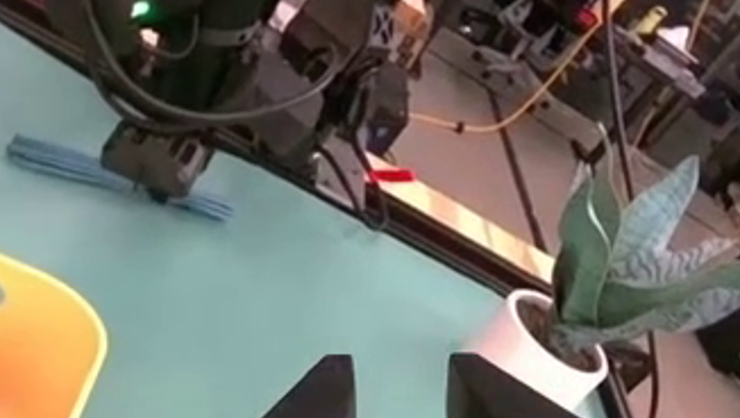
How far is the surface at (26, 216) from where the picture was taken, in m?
0.46 m
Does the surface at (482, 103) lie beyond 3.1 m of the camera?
Yes
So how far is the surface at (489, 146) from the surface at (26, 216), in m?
3.43 m
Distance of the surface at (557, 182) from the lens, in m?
3.90 m
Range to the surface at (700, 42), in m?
4.33 m
